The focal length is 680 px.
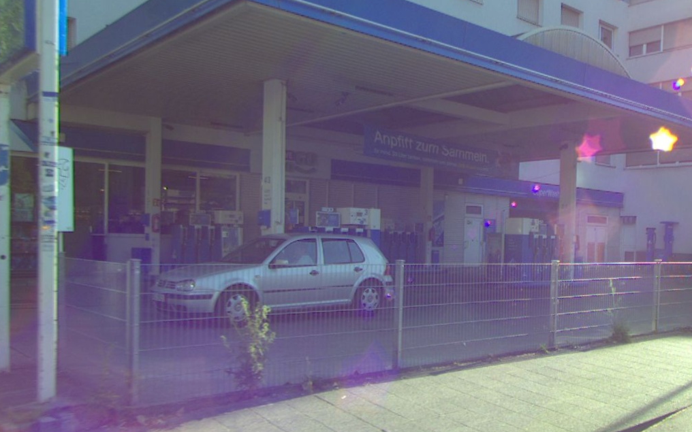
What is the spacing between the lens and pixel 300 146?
22.5 meters

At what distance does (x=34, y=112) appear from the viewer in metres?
17.5

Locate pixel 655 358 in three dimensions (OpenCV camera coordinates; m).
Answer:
(3.53, 1.57, 7.28)

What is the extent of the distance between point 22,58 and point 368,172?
19.1 meters

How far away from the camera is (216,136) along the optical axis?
68.5ft

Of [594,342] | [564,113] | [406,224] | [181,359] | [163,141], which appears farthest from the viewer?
[406,224]

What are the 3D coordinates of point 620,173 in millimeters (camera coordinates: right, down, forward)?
(14347, -2142, 34039)

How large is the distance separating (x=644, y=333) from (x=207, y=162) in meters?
14.7

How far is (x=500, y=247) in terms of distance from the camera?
18088 mm

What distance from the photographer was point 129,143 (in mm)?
19437

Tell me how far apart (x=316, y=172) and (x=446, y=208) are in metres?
6.35

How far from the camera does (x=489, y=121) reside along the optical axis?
18740 mm

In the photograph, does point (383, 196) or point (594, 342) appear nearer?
point (594, 342)

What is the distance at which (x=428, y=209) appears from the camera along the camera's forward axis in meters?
25.0

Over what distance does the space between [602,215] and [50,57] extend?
32.2 m

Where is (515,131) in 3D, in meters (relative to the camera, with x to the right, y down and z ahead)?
(5.01, -2.39, 19.63)

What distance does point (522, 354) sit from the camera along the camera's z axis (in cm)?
726

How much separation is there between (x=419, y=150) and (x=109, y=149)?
338 inches

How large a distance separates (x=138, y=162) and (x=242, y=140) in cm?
314

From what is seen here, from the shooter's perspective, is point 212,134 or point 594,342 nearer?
point 594,342

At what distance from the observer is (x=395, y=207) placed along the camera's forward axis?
25189 millimetres

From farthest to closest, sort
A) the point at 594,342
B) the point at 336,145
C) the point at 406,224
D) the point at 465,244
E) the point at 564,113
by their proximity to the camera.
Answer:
1. the point at 465,244
2. the point at 406,224
3. the point at 336,145
4. the point at 564,113
5. the point at 594,342

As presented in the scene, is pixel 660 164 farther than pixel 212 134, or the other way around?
pixel 660 164
